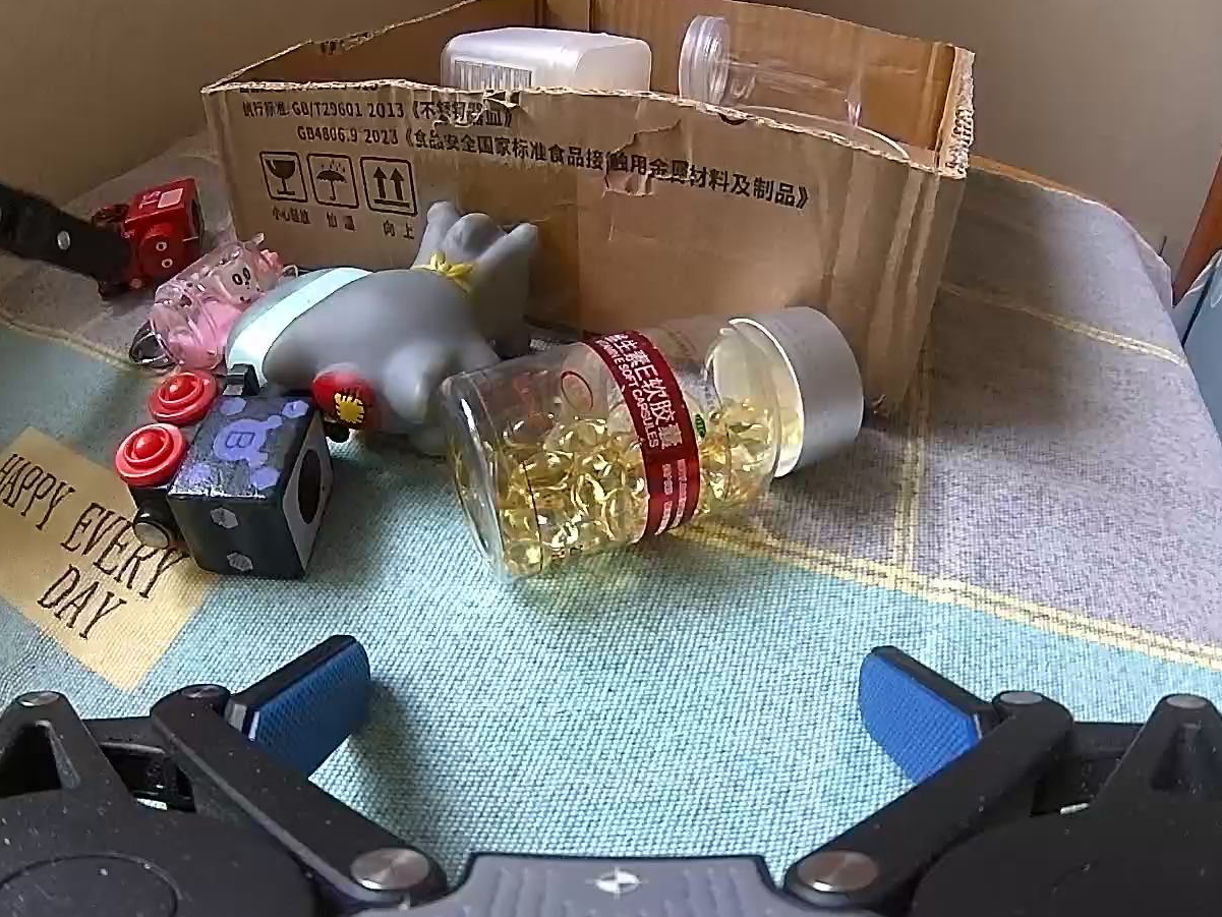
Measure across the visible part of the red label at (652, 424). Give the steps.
Physical size ≈ 4.2 cm
Endpoints: (626, 331), (680, 523)
Apparent size = √((680 − 626)² + (523 − 331)²) = 199 px
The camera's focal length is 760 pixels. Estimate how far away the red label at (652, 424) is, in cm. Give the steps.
Depth = focal length × physical size ÷ apparent size = 760 × 4.2 ÷ 199 = 16.0 cm
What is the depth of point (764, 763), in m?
0.139
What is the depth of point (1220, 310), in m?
0.651
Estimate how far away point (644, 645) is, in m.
0.158
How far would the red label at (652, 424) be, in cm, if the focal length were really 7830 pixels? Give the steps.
Depth = focal length × physical size ÷ apparent size = 7830 × 4.2 ÷ 199 = 165.3 cm
